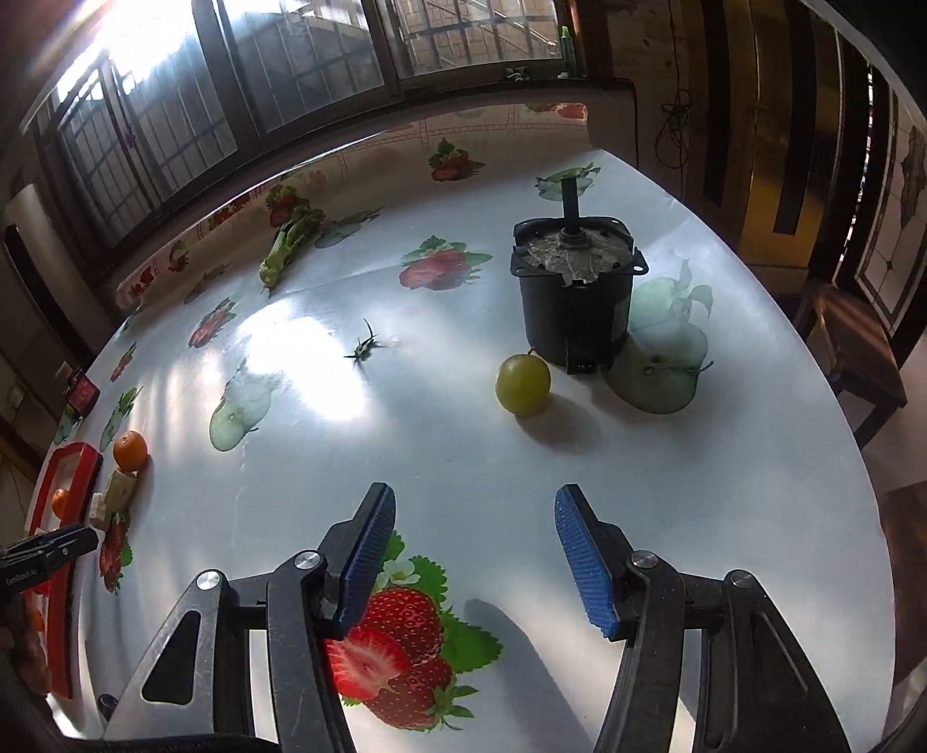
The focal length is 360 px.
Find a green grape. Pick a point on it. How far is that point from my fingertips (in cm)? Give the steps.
Where the fingertips would meet: pixel (475, 497), depth ≈ 12.9 cm
Green grape: pixel (522, 380), depth ≈ 15.7 cm
Ahead = object depth - fingertip depth = 15.7 - 12.9 = 2.8 cm
Right of the fingertips ≈ 2.1 cm
Down from the fingertips ≈ -4.5 cm
Total distance = √(ahead² + right² + down²) = √(2.8² + 2.1² + (-4.5)²) = 5.7 cm
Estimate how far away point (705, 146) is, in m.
0.78
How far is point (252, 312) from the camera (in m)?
0.30
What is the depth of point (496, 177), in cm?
38.6
